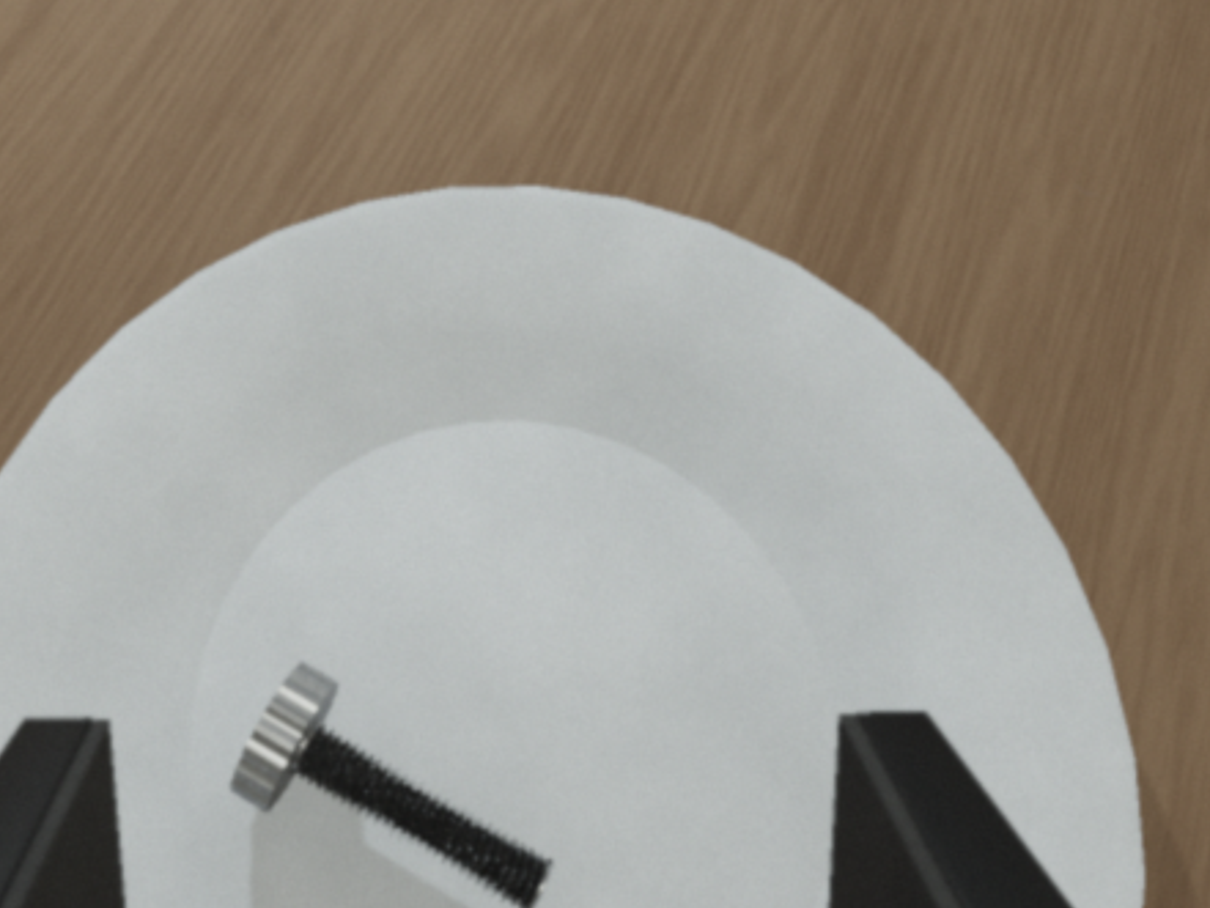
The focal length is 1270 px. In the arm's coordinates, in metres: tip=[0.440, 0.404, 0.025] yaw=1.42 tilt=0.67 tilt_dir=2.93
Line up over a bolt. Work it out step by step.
Bolt: pixel (360, 783)
Spot straight below the gripper: (438, 856)
Error right in the image ~ -0.013 m
Error up in the image ~ 0.010 m
Image right, in the arm's axes = (cos(yaw), sin(yaw)) = (cos(1.42), sin(1.42)) = (0.150, 0.989)
Image up, in the arm's axes = (-sin(yaw), cos(yaw)) = (-0.989, 0.150)
Move = error right * image right + error up * image up = -0.013 * (0.150, 0.989) + 0.010 * (-0.989, 0.150) = (-0.012, -0.011) m
Goal = tip + move = (0.440, 0.404) + (-0.012, -0.011) = (0.428, 0.393) m
Distance to move = sqrt((-0.012)**2 + (-0.011)**2) = 0.016 m
Lined up already (within 0.02 m)? 0.016 < 0.02, so yes
